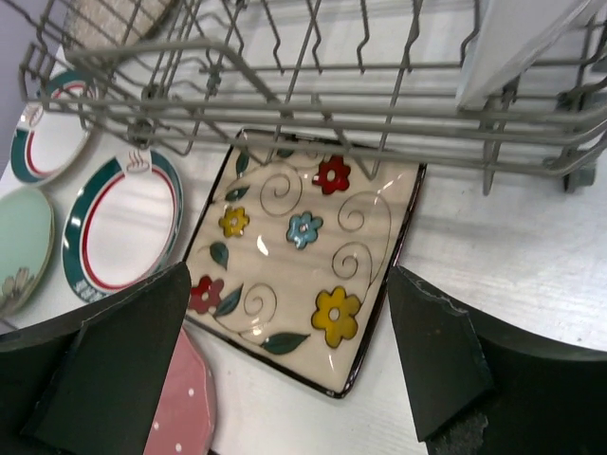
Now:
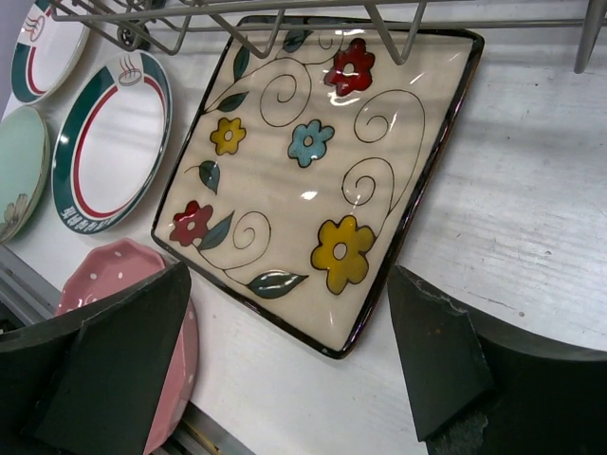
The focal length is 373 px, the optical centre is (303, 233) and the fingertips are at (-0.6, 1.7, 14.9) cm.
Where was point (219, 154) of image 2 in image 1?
[227, 237]
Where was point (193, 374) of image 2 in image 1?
[214, 425]
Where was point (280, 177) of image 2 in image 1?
[281, 256]
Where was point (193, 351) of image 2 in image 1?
[212, 404]
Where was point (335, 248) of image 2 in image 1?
[330, 312]
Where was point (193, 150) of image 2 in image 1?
[204, 232]
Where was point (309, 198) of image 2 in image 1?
[306, 273]
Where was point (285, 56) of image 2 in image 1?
[279, 160]
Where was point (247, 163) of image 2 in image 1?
[251, 244]
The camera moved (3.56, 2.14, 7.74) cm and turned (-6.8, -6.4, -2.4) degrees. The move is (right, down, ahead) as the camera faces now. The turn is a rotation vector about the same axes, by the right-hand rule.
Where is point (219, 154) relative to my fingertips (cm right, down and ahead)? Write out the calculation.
Match in image 1: (227, 237)
Lens distortion: small
Corrected for the turn = (227, 237) rotated by (6.8, 6.4, 2.4) degrees = (270, 191)
Parallax in x = 270 - 219 = 51 px
Pixels from centre = 270 - 303 = -33 px
Depth = (focal length * move right - pixels from centre * move ahead) / parallax = (373 * 3.56 - (-33) * 7.74) / 51 = (1327.88 - (-255.42)) / 51 = 1583.3 / 51 = 31.0 cm
Right of the camera = (x - centre x) * depth / focal length = (219 - 303) * 31.0 / 373 = -7.0 cm
Down from the camera = (y - centre y) * depth / focal length = (154 - 233) * 31.0 / 373 = -6.6 cm
Offset = (right, down, depth) - fingertips = (-7.0, -6.6, 31.0) - (-0.6, 1.7, 14.9) = (-6.4, -8.3, 16.1) cm
Between the fingers? no
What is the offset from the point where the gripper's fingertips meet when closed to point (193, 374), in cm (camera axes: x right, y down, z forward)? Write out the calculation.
Match in image 1: (214, 425)
Lens distortion: small
Corrected for the turn = (214, 425) rotated by (6.8, 6.4, 2.4) degrees = (254, 366)
Parallax in x = 254 - 193 = 61 px
Pixels from centre = 254 - 303 = -49 px
Depth = (focal length * move right - pixels from centre * move ahead) / parallax = (373 * 3.56 - (-49) * 7.74) / 61 = (1327.88 - (-379.26)) / 61 = 1707.14 / 61 = 28.0 cm
Right of the camera = (x - centre x) * depth / focal length = (193 - 303) * 28.0 / 373 = -8.3 cm
Down from the camera = (y - centre y) * depth / focal length = (374 - 233) * 28.0 / 373 = 10.6 cm
Offset = (right, down, depth) - fingertips = (-8.3, 10.6, 28.0) - (-0.6, 1.7, 14.9) = (-7.7, 8.9, 13.1) cm
Between the fingers? no
